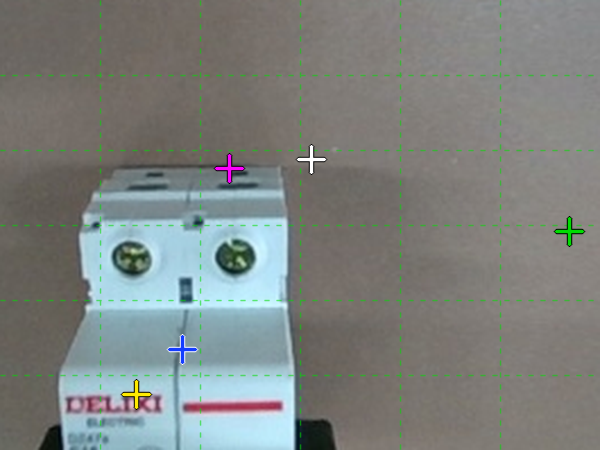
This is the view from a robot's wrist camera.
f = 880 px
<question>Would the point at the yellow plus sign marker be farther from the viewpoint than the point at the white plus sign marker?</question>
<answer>No.</answer>
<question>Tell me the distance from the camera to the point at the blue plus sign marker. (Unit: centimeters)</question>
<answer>About 14.2 centimetres.</answer>
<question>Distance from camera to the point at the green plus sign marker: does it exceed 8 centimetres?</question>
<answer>Yes.</answer>
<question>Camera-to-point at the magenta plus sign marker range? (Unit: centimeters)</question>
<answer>About 18.9 centimetres.</answer>
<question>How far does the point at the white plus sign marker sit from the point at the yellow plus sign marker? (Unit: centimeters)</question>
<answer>About 7.3 centimetres.</answer>
